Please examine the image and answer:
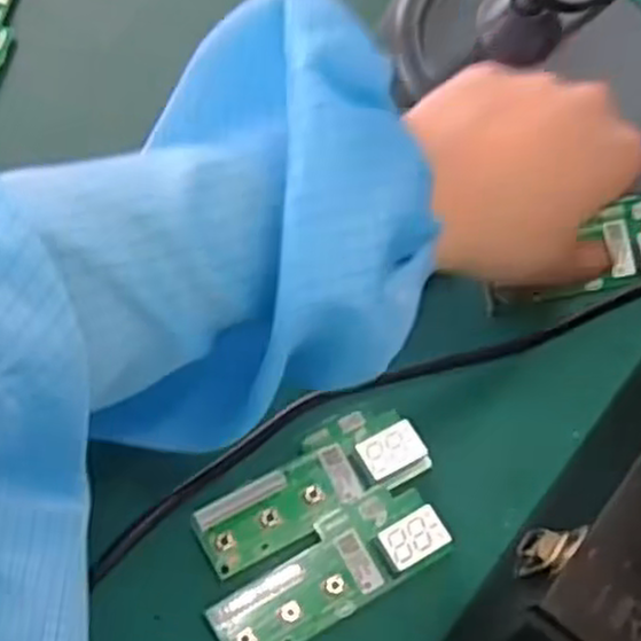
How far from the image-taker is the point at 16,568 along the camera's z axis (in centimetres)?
22.1

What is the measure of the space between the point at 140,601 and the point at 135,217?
6.89 inches

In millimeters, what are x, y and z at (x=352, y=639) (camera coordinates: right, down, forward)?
(14, 131, 333)

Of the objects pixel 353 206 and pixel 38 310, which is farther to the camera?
pixel 353 206

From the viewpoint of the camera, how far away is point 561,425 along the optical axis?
377mm

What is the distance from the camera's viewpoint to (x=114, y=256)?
21.3 centimetres

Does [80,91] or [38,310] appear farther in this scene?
[80,91]

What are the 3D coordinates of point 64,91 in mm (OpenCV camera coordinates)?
(-130, -115, 427)

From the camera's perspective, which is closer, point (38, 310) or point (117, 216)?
point (38, 310)

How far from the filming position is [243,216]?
0.241m

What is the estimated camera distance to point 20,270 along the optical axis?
19.7cm

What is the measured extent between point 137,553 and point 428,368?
0.484ft

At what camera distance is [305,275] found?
229 mm

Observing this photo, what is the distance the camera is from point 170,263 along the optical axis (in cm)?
22.4

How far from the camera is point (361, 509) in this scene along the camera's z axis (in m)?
0.340

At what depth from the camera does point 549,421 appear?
1.238ft

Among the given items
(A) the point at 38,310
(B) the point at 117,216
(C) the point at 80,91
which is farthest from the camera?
(C) the point at 80,91

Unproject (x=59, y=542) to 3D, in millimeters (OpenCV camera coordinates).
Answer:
(-81, 69, 244)

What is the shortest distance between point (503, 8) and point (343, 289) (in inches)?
10.18

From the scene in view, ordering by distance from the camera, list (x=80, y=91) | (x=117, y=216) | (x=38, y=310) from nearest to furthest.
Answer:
(x=38, y=310) < (x=117, y=216) < (x=80, y=91)

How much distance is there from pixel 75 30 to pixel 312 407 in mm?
243

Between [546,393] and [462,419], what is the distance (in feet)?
0.132

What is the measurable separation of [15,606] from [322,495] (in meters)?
0.153
